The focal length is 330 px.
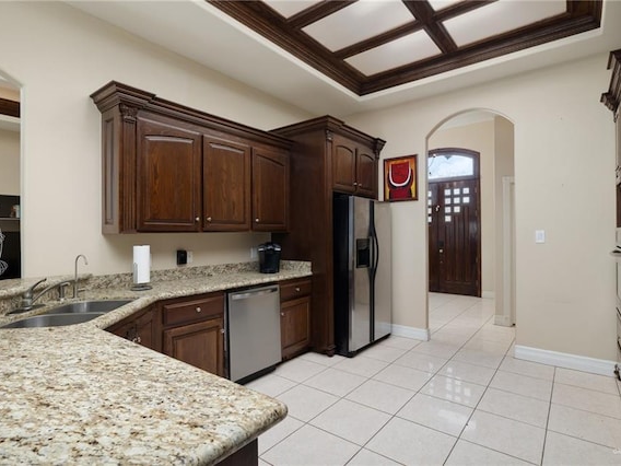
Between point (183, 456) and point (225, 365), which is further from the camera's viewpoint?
point (225, 365)

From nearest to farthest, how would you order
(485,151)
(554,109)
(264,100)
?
(554,109)
(264,100)
(485,151)

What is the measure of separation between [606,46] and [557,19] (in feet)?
1.74

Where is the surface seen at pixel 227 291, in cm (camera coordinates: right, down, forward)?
(-66, 47, 275)

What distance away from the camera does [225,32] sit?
2.71 metres

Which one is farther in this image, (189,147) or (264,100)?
(264,100)

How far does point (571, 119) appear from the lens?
9.81ft

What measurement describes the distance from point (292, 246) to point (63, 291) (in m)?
2.01

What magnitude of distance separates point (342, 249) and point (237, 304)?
1.22m

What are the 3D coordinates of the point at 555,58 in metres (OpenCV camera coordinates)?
(2.26, -1.60, 2.97)

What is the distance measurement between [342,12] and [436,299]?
5.12 metres

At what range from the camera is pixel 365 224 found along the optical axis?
362cm

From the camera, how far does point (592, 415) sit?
217 centimetres

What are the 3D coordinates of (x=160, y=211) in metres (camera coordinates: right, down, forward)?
(-1.15, -0.16, 2.63)

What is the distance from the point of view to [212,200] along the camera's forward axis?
2957 mm

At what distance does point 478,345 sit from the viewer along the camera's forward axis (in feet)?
12.1

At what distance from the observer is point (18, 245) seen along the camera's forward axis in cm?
294

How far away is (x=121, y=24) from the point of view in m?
2.68

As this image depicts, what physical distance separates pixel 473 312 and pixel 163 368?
520 cm

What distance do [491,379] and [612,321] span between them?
3.94 ft

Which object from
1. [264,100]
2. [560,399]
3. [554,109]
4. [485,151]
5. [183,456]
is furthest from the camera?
[485,151]

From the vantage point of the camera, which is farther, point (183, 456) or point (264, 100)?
point (264, 100)

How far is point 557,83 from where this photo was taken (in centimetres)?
308
